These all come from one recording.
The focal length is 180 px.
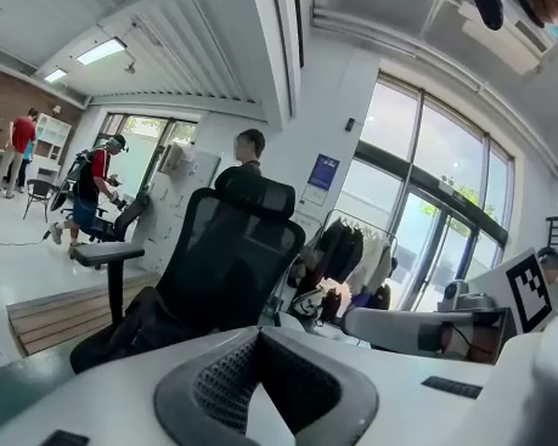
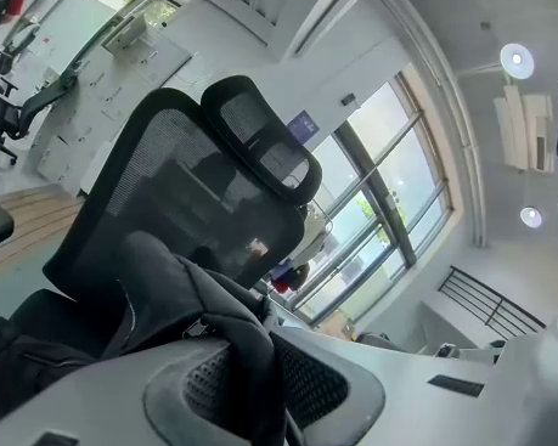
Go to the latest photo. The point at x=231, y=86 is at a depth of 35 centimetres.
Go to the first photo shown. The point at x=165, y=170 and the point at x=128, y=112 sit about 285 centimetres from each other.
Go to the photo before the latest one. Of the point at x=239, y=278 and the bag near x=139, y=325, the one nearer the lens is the bag near x=139, y=325.
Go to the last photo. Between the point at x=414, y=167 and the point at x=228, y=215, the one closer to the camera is the point at x=228, y=215.
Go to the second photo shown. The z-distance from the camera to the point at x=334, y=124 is 223 centimetres.
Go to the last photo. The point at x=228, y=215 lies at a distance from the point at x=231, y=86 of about 30 centimetres.
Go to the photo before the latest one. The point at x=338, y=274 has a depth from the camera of 220 centimetres.
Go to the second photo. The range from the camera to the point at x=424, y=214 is 353 centimetres.
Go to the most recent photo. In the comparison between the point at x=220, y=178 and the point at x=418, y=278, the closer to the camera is the point at x=220, y=178.
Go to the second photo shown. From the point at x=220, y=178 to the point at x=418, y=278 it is 465 centimetres.
